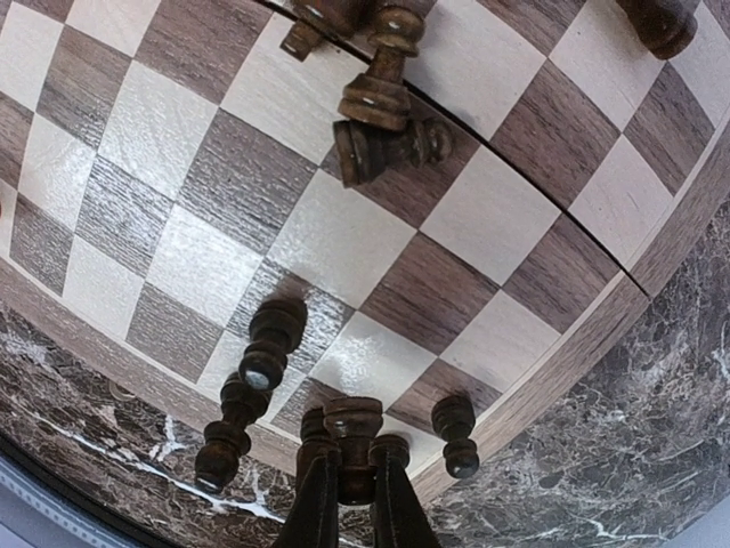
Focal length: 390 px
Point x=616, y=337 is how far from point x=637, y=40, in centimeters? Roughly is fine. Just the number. 10
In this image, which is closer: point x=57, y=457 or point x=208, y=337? point x=208, y=337
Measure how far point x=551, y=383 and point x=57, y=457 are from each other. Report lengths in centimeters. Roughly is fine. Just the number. 31
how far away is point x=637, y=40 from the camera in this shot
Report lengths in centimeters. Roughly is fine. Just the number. 8
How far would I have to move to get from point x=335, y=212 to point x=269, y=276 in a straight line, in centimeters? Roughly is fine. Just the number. 3
